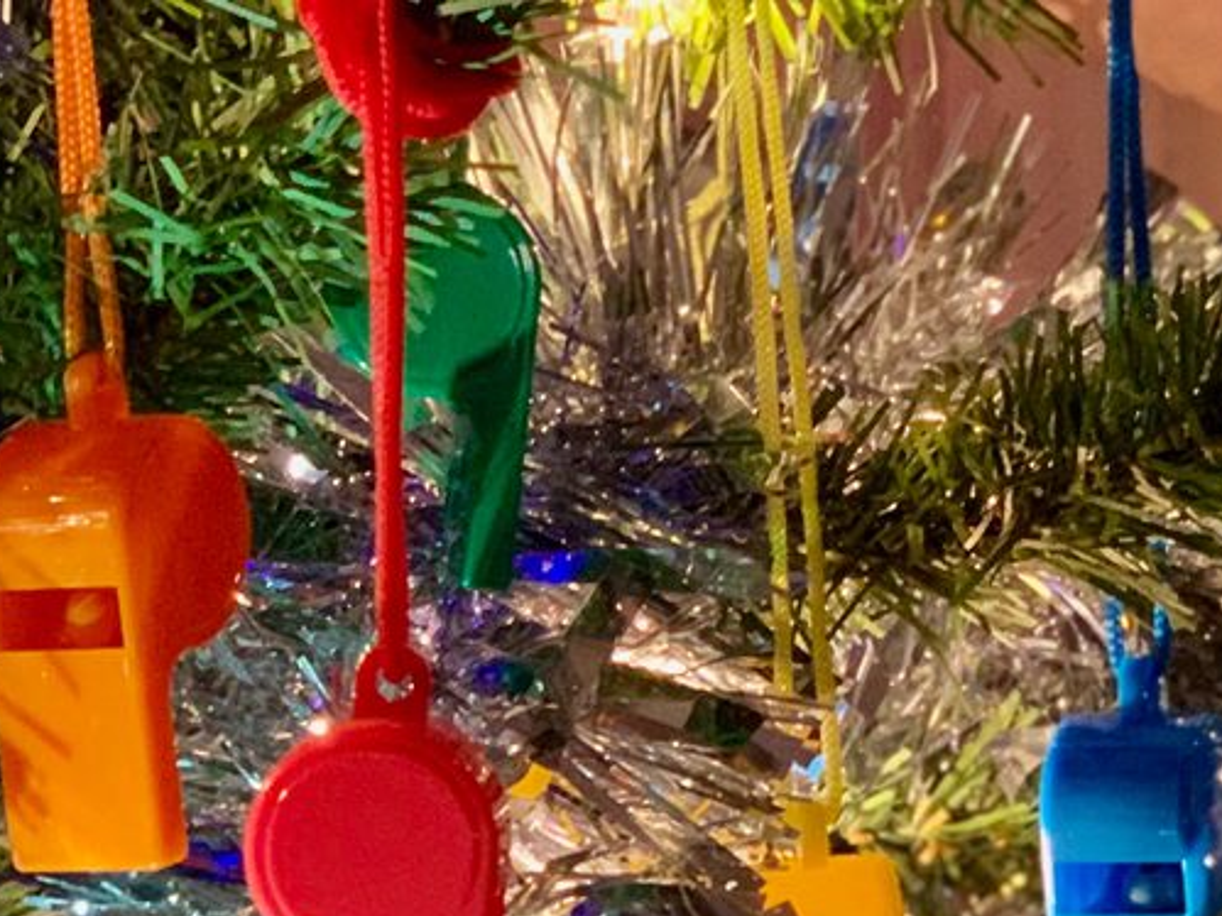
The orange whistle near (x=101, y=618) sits 391 mm from the camera.
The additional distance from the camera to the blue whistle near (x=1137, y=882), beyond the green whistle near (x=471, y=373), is 66 mm.
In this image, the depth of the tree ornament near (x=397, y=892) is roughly 386 mm.
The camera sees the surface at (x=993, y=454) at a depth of 462 mm.
